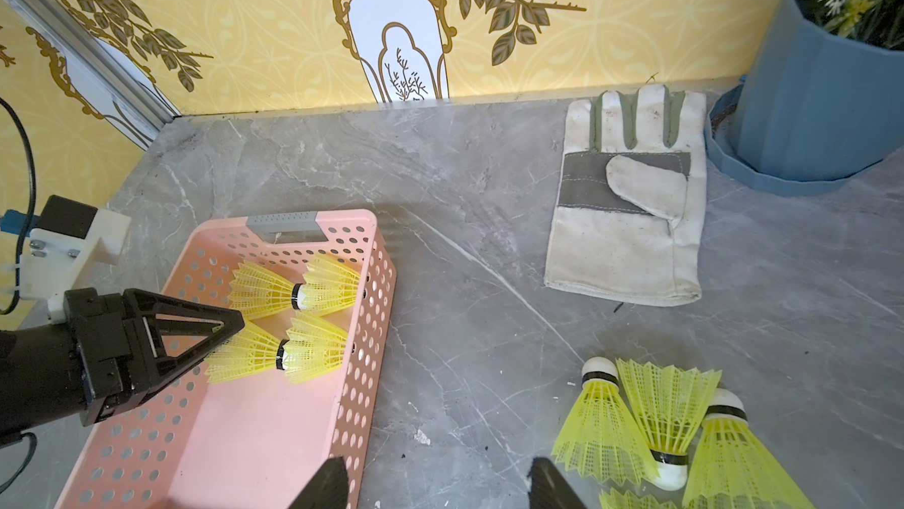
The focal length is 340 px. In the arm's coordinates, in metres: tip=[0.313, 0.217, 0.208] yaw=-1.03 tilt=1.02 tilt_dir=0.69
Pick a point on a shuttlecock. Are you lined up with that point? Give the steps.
Shuttlecock: pixel (744, 493)
Where the gripper would land if it went straight down: (494, 492)
Error right in the picture ≈ 0.144 m
Error up in the picture ≈ 0.000 m
Picture right, in the arm's axes = (cos(yaw), sin(yaw)) = (cos(-1.03), sin(-1.03)) = (0.515, -0.857)
Picture up, in the arm's axes = (-sin(yaw), cos(yaw)) = (0.857, 0.515)
Move = error right × picture right + error up × picture up = 0.144 × (0.515, -0.857) + 0.000 × (0.857, 0.515) = (0.074, -0.123) m
Goal = tip + move = (0.313, 0.217) + (0.074, -0.123) = (0.387, 0.094) m
Distance to move = √(0.074² + (-0.123)²) = 0.144 m
Lined up (within 0.02 m)? 0.144 ≥ 0.02, so no
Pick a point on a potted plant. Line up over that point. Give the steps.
Potted plant: pixel (814, 124)
Where the gripper would land if it went straight down: (494, 492)
Error right in the picture ≈ 0.274 m
Error up in the picture ≈ 0.233 m
Picture right, in the arm's axes = (cos(yaw), sin(yaw)) = (cos(-1.03), sin(-1.03)) = (0.515, -0.857)
Picture up, in the arm's axes = (-sin(yaw), cos(yaw)) = (0.857, 0.515)
Move = error right × picture right + error up × picture up = 0.274 × (0.515, -0.857) + 0.233 × (0.857, 0.515) = (0.341, -0.115) m
Goal = tip + move = (0.313, 0.217) + (0.341, -0.115) = (0.654, 0.102) m
Distance to move = √(0.341² + (-0.115)²) = 0.360 m
Lined up already (within 0.02 m)? 0.360 ≥ 0.02, so no
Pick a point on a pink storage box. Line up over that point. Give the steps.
Pink storage box: pixel (192, 470)
Where the gripper would land if it went straight down: (494, 492)
Error right in the picture ≈ -0.286 m
Error up in the picture ≈ 0.015 m
Picture right, in the arm's axes = (cos(yaw), sin(yaw)) = (cos(-1.03), sin(-1.03)) = (0.515, -0.857)
Picture up, in the arm's axes = (-sin(yaw), cos(yaw)) = (0.857, 0.515)
Move = error right × picture right + error up × picture up = -0.286 × (0.515, -0.857) + 0.015 × (0.857, 0.515) = (-0.134, 0.253) m
Goal = tip + move = (0.313, 0.217) + (-0.134, 0.253) = (0.179, 0.470) m
Distance to move = √((-0.134)² + 0.253²) = 0.286 m
Lined up already (within 0.02 m)? 0.286 ≥ 0.02, so no
